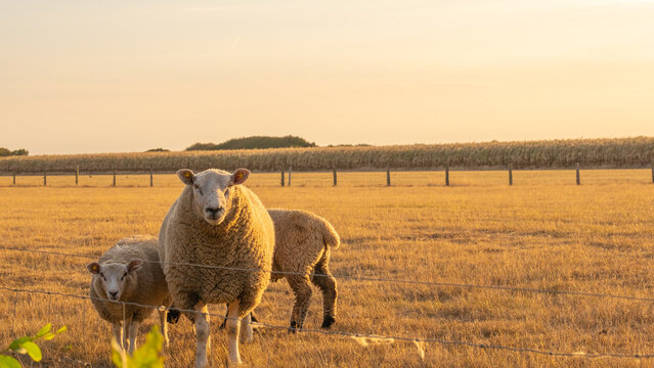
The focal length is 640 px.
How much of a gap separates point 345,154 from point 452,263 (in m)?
51.1

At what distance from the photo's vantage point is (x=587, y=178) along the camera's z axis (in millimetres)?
39125

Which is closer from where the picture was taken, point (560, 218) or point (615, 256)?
point (615, 256)

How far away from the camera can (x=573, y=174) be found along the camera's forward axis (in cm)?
4319

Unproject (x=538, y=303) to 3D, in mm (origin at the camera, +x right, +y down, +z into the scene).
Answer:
(2462, 1386, 7438)

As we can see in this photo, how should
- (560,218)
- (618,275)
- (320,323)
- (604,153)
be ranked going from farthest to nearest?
(604,153), (560,218), (618,275), (320,323)

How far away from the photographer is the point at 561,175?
140 ft

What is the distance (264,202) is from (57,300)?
16.0 m

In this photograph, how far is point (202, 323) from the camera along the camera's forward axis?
5.58 m

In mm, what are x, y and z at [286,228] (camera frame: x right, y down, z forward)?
(-447, 486, 6992)

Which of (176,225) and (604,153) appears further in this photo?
(604,153)

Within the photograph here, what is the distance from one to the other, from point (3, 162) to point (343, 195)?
5701cm

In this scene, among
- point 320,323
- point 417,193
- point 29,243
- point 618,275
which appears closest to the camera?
point 320,323

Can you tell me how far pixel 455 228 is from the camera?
48.3ft

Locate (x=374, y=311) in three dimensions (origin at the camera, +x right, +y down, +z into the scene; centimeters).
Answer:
(54, 146, 734)

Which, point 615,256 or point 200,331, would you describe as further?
point 615,256

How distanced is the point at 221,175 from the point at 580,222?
12040 mm

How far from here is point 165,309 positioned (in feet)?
21.1

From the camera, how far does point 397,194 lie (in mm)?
27062

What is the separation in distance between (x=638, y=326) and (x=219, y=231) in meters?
4.32

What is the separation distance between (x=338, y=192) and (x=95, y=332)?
22671 mm

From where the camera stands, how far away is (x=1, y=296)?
817cm

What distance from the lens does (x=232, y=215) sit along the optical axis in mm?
5617
